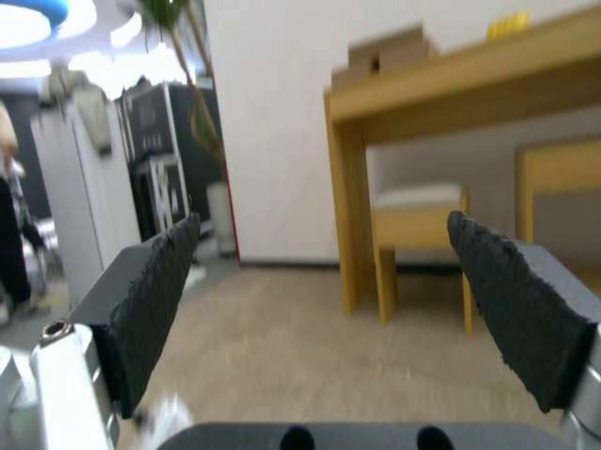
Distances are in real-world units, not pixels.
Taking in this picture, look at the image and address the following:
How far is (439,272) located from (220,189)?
1.823m

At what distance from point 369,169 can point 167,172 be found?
1.667 meters

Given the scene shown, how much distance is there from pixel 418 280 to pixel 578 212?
653 mm

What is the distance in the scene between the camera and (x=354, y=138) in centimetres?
147.2

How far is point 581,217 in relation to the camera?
1225mm

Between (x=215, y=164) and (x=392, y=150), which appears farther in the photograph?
(x=215, y=164)

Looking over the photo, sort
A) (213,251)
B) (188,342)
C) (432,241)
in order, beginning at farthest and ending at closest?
(213,251)
(188,342)
(432,241)

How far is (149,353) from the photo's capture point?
87 mm

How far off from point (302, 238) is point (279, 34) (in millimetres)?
958

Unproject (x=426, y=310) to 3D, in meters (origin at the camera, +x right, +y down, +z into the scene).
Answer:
(0.505, 0.257, 1.230)

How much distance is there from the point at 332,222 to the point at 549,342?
1.803m

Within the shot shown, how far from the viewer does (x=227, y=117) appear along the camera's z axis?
85.24 inches

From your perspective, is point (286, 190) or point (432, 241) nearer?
point (432, 241)

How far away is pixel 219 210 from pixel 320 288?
52.50 inches

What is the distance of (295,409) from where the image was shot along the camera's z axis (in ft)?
3.019

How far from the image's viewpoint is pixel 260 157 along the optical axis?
6.829 feet

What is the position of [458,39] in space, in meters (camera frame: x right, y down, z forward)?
(0.713, -0.634, 1.372)

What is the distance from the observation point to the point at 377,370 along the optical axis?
3.224ft

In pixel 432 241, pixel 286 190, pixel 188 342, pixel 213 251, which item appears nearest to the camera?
pixel 432 241

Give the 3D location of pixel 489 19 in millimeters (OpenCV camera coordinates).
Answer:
(808, -665, 1300)

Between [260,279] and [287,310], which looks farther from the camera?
[260,279]

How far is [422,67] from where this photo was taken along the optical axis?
3.605 feet

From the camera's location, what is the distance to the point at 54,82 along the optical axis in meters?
1.838
